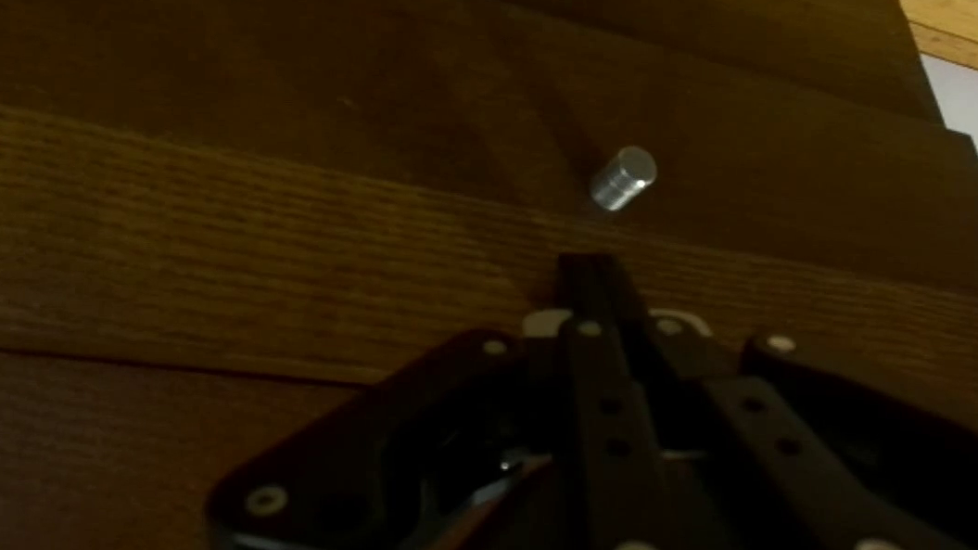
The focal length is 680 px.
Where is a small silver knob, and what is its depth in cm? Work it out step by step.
Pixel: (622, 180)
Endpoints: (598, 204), (649, 154)
Size in pixels = √((649 − 598)² + (204 − 154)²) = 71 px
Real size ≈ 2.2 cm
Distance = focal length × real size / size in pixels = 680 × 2.2 / 71 = 21.1 cm
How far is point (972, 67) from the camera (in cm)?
115.1
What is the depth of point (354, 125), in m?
0.204
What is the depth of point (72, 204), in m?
0.170
